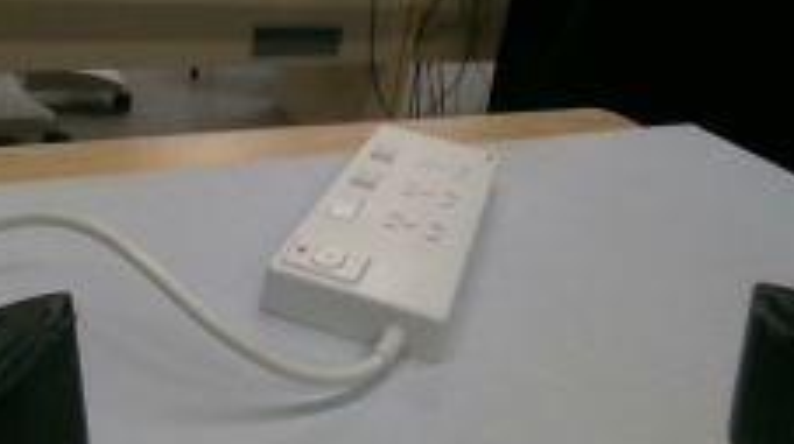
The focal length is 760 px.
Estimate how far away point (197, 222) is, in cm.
42.3
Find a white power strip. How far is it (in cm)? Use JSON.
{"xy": [369, 270], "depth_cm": 35.8}
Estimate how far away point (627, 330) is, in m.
0.395
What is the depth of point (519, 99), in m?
1.638
